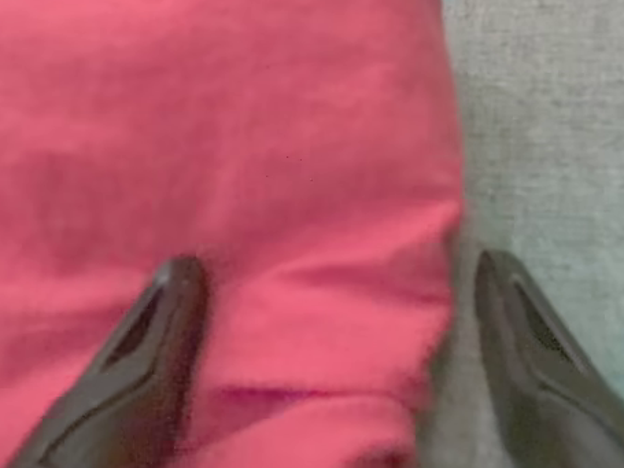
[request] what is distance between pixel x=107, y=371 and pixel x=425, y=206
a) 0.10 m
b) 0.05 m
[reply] b
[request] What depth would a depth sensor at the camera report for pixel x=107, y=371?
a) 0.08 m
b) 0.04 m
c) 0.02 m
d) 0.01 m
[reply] a
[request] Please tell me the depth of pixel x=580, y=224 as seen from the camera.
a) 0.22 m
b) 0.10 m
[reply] b
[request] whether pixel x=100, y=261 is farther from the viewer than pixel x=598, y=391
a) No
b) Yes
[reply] b
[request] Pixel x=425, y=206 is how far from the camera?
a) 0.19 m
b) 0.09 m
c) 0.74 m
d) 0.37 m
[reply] b
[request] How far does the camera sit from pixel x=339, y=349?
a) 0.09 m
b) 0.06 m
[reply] a
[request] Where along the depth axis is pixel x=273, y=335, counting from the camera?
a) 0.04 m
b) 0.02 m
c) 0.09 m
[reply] c
